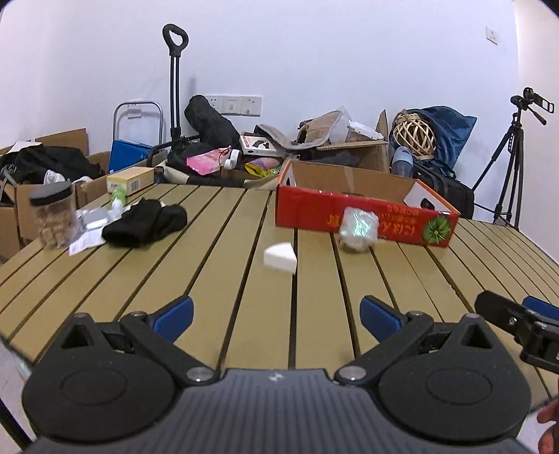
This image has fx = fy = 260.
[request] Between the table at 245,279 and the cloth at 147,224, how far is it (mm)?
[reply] About 172 mm apart.
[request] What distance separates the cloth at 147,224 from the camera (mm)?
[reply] I'd say 354 mm.
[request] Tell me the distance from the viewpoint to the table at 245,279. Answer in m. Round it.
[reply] 0.32 m.
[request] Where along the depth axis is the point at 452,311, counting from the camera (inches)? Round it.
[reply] Close to 11 in.
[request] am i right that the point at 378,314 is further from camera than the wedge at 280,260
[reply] No
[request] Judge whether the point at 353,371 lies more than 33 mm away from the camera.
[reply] Yes
